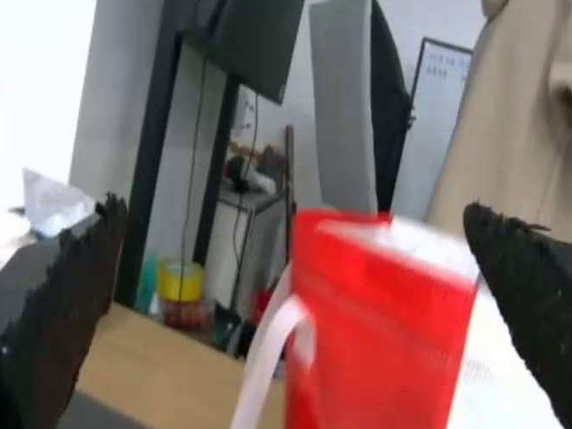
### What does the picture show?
A tilted, slightly blurry view from between two dark gripper fingers shows a bright red and white object with a pale strap, a light wooden surface, and a cluttered room behind.

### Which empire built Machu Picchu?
The Inca Empire

### I'm trying to figure out if the spot at pixel 164,267 or the spot at pixel 166,86 is closer to the camera. Which?
spot at pixel 166,86

### what depth is the bag located at 375,351 at
Give it in m. Roughly is fine. Leave out the unit.
0.21

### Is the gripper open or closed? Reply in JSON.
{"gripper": "open"}

### I'd like the distance from the camera to the spot at pixel 413,140. Give it in m. Roughly is fine. Leave out the unit.
2.31

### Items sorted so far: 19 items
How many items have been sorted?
19 items have been sorted so far.

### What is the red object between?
The two dark gripper fingers

